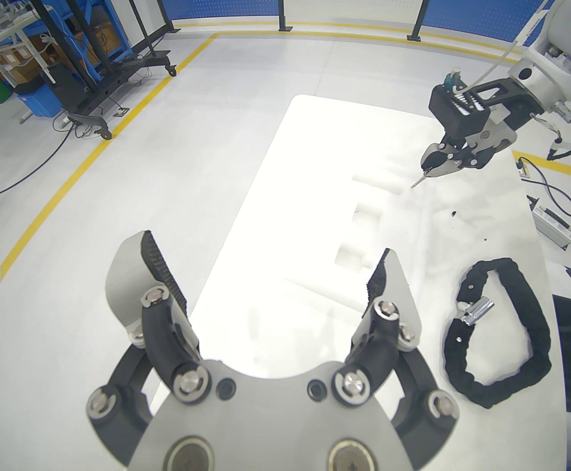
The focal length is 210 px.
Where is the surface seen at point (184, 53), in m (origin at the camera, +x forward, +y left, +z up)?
(2.333, 1.022, 2.152)

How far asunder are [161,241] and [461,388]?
1.240 meters

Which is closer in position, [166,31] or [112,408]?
[112,408]

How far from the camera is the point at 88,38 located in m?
1.551

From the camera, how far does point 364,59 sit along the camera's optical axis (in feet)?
6.513

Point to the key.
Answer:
(420,180)

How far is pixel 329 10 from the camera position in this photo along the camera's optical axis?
7.478ft

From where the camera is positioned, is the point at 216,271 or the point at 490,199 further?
the point at 490,199

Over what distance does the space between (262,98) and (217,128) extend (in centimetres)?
49.4

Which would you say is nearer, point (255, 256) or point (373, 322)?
point (373, 322)

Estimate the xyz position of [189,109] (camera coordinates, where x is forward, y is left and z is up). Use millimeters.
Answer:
(1742, 699, 1085)

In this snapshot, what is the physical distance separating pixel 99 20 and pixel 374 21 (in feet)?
9.414

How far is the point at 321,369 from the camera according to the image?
0.063 m

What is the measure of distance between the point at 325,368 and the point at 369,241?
1.072 feet

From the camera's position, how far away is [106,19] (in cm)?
171.9

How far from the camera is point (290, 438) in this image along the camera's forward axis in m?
0.049

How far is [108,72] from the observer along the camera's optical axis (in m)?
1.791

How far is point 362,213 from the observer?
1.264 feet
